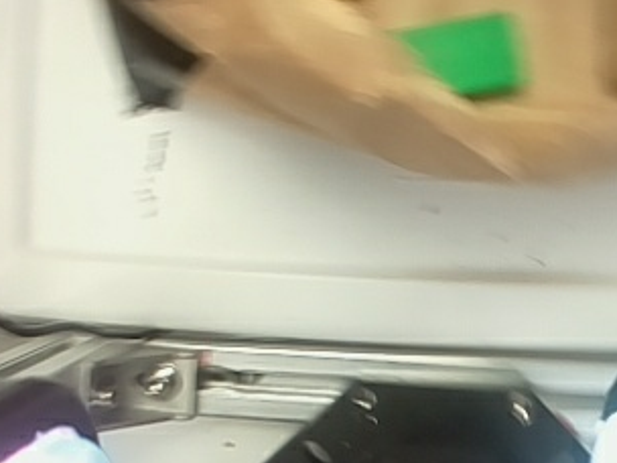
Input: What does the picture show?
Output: A blurry close view of a brown paper bag with a green item in it on a white surface, with metal and black hardware along the bottom.
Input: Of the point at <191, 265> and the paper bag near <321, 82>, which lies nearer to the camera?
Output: paper bag near <321, 82>
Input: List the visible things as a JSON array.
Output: ["brown paper bag", "green block", "white surface", "black object", "metal rail", "screws", "black plate"]
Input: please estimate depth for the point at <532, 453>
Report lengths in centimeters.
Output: 25.0
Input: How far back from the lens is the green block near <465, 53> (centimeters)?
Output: 25.5
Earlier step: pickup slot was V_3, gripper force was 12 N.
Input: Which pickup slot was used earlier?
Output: V_3
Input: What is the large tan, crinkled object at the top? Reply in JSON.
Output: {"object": "paper bag"}
